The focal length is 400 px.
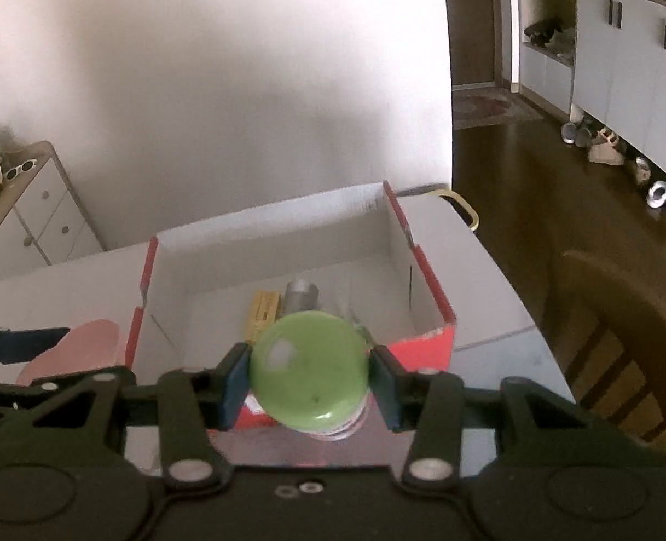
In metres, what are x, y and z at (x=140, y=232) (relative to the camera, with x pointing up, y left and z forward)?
(0.133, 0.694, 1.354)

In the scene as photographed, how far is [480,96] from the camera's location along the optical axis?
2.632m

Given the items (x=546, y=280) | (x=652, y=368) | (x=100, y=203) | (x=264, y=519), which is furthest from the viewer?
(x=546, y=280)

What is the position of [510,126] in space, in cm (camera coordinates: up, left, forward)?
(90.7, -114.7, 231.6)

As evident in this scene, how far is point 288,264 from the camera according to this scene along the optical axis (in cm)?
51.2

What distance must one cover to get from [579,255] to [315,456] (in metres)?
0.391

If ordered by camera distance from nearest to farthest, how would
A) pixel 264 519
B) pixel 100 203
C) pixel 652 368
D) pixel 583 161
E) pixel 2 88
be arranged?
pixel 264 519 < pixel 652 368 < pixel 2 88 < pixel 100 203 < pixel 583 161

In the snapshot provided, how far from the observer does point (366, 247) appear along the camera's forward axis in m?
0.513

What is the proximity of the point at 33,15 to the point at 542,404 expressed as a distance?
1.374m

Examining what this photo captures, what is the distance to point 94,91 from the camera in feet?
3.233

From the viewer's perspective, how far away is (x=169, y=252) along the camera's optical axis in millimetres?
466

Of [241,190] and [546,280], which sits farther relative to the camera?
[546,280]

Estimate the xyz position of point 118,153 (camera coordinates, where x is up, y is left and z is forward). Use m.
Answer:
(0.372, 0.683, 1.137)

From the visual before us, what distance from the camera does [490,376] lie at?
0.383 metres

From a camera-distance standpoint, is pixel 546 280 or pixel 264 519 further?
pixel 546 280

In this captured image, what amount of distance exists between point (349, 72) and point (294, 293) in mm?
905

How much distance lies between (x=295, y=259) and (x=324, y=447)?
0.782 feet

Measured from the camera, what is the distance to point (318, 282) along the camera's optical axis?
0.506m

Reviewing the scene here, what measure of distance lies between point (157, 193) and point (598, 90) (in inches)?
90.80

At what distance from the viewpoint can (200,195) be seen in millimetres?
1304

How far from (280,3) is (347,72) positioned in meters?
0.290

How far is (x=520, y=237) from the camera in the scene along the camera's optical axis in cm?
161.9
